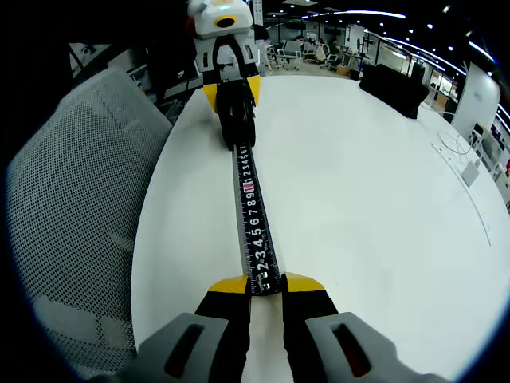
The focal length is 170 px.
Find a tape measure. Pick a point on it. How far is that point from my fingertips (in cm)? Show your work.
Where the fingertips would meet: pixel (266, 273), depth ≈ 12.5 cm
Tape measure: pixel (260, 265), depth ≈ 12.5 cm
Forward = object depth - fingertip depth = 12.5 - 12.5 = 0.0 cm
Right of the fingertips ≈ -0.4 cm
Down from the fingertips ≈ -0.8 cm
Total distance = √(forward² + right² + down²) = √(0.0² + (-0.4)² + (-0.8)²) = 0.9 cm
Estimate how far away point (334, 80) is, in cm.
46.9
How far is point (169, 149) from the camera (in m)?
0.247
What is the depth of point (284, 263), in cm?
13.2
